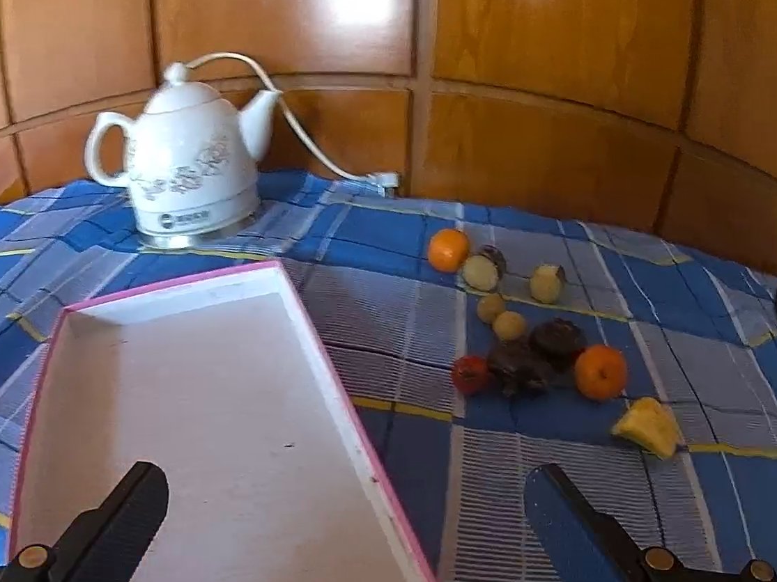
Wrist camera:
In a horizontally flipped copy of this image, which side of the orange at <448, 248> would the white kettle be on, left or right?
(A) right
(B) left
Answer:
(A) right
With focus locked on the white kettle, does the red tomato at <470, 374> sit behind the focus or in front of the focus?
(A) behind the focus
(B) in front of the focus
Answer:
(B) in front of the focus
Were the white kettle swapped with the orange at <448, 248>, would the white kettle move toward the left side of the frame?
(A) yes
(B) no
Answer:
(B) no
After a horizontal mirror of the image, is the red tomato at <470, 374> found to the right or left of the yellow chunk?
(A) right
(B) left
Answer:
(A) right
